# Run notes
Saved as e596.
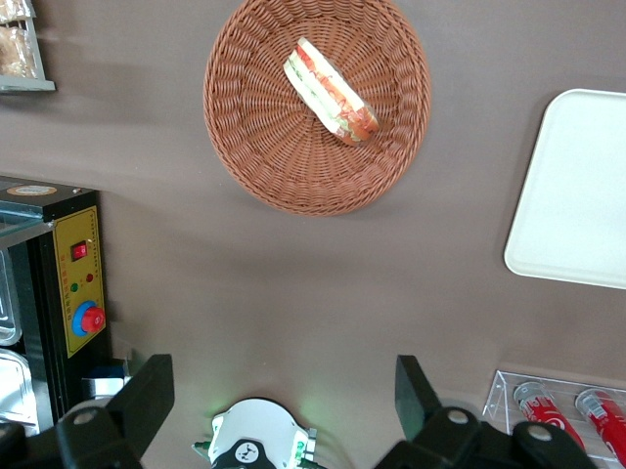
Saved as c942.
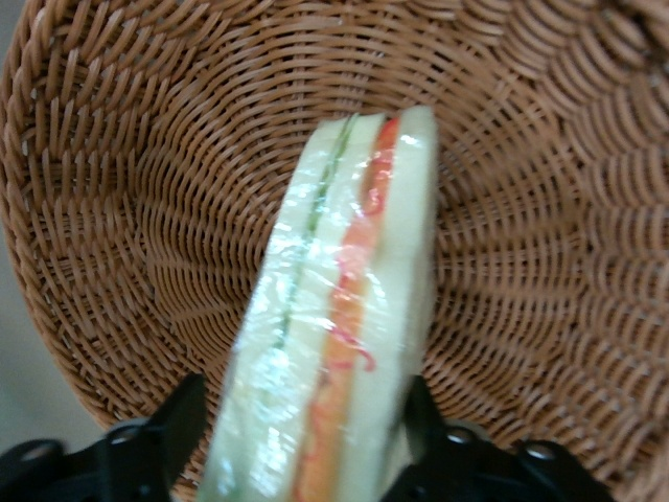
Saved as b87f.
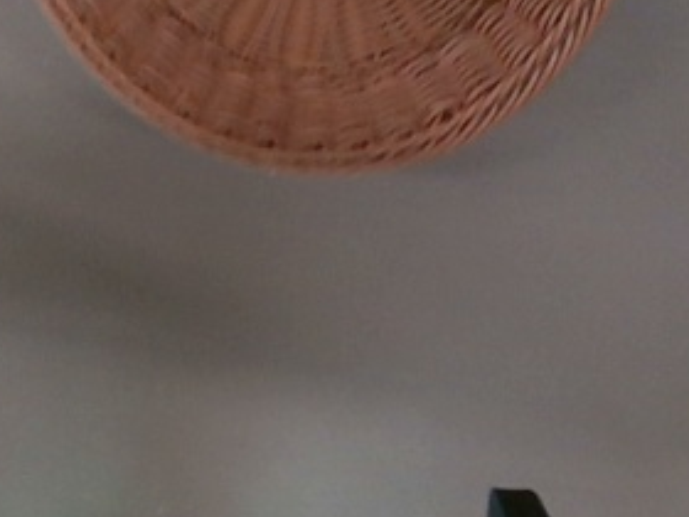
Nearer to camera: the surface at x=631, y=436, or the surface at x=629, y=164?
The surface at x=629, y=164.

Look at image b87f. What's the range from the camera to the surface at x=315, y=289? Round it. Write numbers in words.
Fifty-eight centimetres.

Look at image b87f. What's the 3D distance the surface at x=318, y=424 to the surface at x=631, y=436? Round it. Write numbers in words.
Twenty centimetres.

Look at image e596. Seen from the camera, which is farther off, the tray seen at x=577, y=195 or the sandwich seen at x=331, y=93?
The tray.

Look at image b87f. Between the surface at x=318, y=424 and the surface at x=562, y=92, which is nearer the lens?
The surface at x=562, y=92.

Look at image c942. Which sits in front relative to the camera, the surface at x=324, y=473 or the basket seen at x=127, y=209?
The surface at x=324, y=473.

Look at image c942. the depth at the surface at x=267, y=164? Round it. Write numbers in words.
Nineteen centimetres.

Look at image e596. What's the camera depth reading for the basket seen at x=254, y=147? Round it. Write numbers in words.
Fifty-six centimetres.

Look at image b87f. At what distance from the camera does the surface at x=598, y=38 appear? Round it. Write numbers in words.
Forty-nine centimetres.

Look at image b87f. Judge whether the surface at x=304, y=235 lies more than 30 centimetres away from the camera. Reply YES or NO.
YES.

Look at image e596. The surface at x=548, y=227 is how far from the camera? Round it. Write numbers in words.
Fifty-five centimetres.

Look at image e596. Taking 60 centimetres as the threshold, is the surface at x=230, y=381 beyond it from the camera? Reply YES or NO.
YES.

